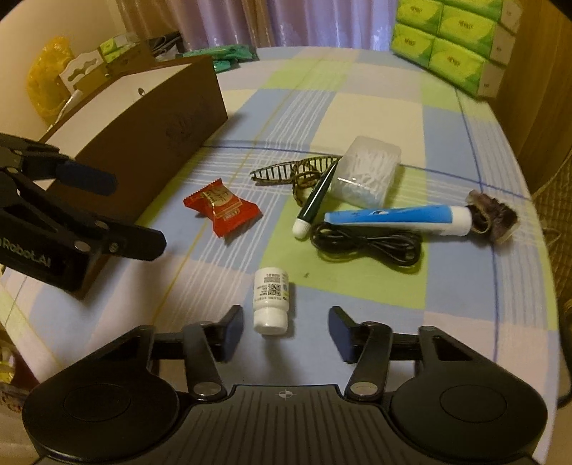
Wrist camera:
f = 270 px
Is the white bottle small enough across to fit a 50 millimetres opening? Yep.
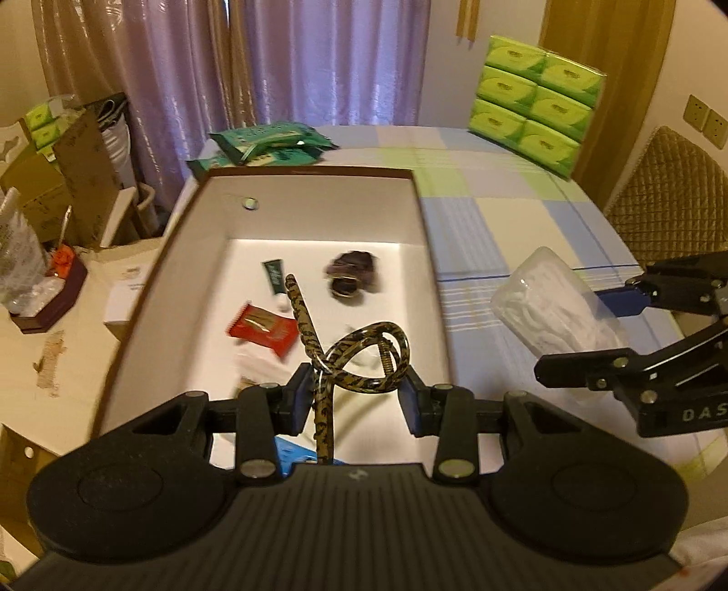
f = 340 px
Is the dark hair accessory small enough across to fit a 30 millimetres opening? Nope.
